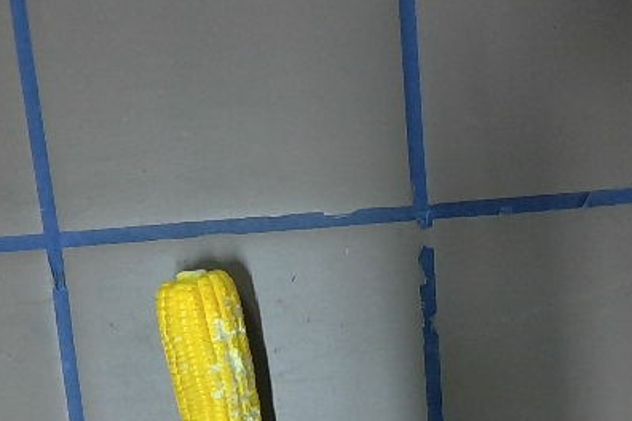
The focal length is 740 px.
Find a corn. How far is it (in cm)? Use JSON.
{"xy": [203, 335], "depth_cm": 43.7}
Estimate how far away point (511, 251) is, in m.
0.470
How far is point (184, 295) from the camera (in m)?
0.436
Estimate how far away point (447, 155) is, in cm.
46.2
